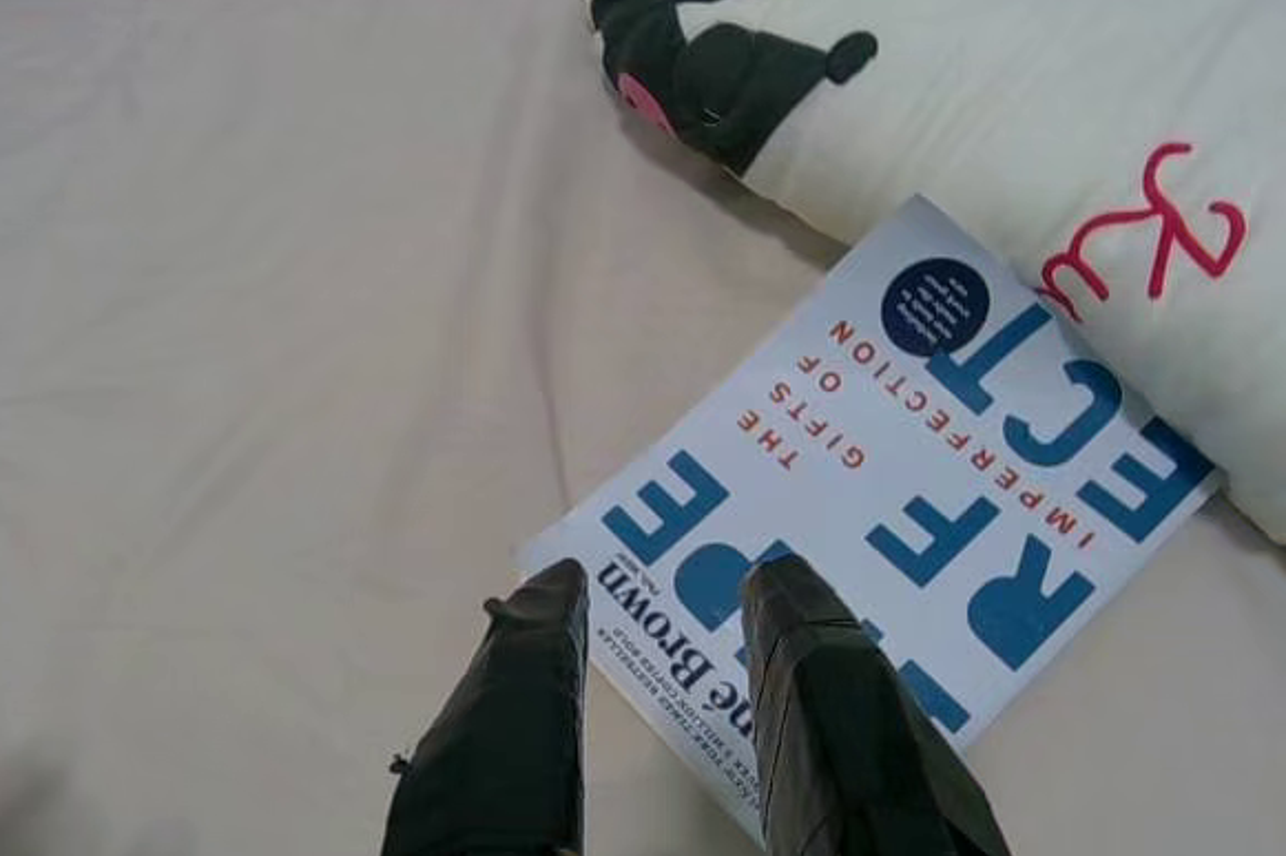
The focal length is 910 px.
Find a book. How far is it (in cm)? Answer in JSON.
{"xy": [924, 436], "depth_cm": 31.2}
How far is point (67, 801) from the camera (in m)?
0.338
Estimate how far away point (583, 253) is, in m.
0.415
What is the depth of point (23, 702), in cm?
36.3
